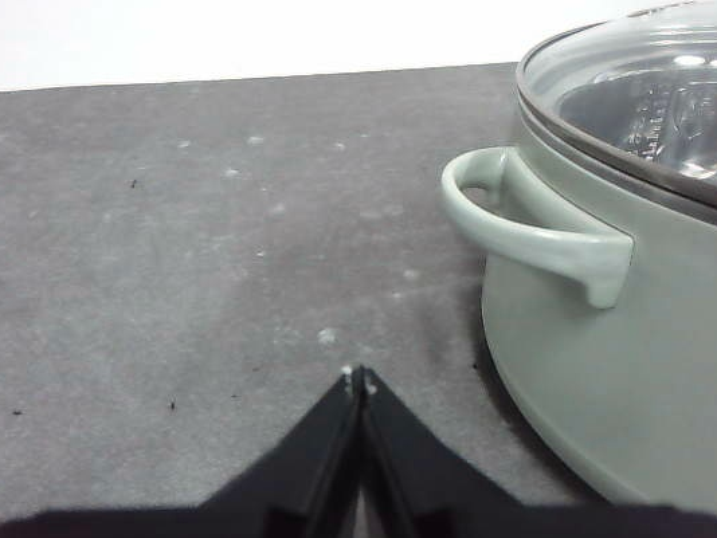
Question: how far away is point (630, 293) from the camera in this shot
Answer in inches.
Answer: 7.0 in

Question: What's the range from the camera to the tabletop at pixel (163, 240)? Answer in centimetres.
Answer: 41.8 cm

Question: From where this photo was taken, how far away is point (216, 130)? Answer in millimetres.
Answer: 586 mm

